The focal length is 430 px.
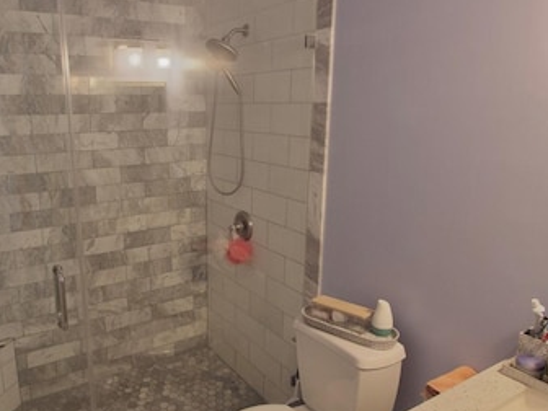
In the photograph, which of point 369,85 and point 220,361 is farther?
point 220,361

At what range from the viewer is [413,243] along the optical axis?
162 cm

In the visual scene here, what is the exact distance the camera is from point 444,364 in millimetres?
1596

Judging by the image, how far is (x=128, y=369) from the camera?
236 cm

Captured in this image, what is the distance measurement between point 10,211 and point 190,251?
3.34 ft

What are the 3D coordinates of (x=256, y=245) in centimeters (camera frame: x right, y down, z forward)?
(-11, 21, 233)

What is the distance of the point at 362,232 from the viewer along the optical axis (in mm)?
1790

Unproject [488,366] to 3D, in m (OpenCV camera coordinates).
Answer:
(0.66, 0.51, 1.48)

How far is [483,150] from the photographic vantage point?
4.60ft

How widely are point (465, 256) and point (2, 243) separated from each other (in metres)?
2.05

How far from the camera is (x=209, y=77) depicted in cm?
235

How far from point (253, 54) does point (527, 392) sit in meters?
1.72

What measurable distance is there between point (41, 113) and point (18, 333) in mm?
1152

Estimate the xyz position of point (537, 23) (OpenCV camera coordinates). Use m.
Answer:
(0.69, -0.49, 1.25)

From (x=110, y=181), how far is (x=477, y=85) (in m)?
1.73

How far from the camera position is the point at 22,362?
213 cm

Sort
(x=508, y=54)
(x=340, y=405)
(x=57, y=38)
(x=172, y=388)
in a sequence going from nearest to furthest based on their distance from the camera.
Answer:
(x=508, y=54) → (x=340, y=405) → (x=57, y=38) → (x=172, y=388)

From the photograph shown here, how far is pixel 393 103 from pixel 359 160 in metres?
0.25

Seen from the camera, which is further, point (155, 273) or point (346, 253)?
point (155, 273)

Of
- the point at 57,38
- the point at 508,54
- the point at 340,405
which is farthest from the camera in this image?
the point at 57,38

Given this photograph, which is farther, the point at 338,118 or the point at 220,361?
the point at 220,361

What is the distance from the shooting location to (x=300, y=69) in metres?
1.94

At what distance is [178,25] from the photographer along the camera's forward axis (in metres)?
2.27
